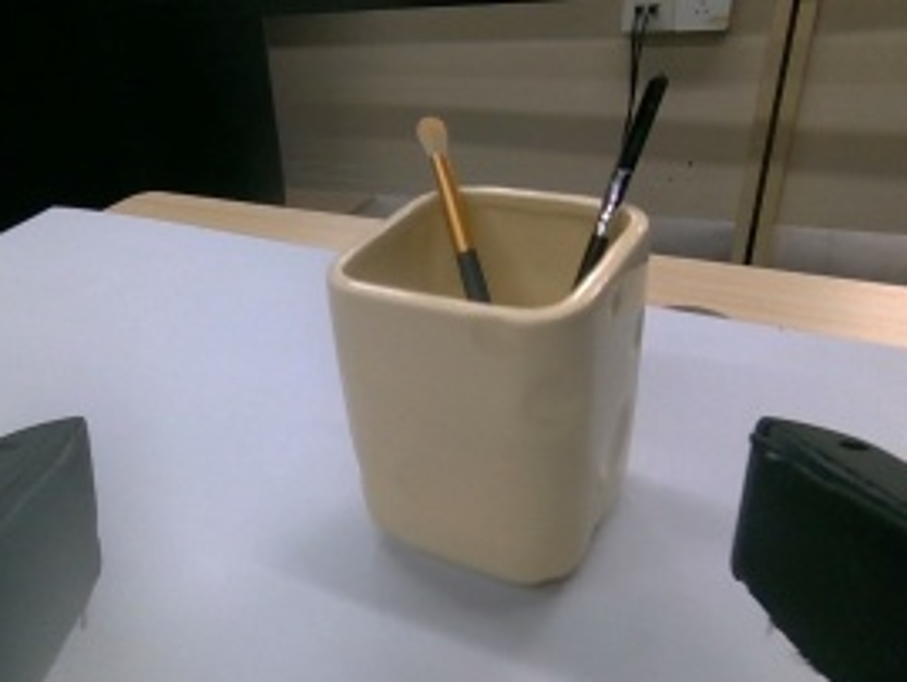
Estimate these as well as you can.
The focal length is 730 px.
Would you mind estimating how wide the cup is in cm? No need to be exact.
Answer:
9 cm.
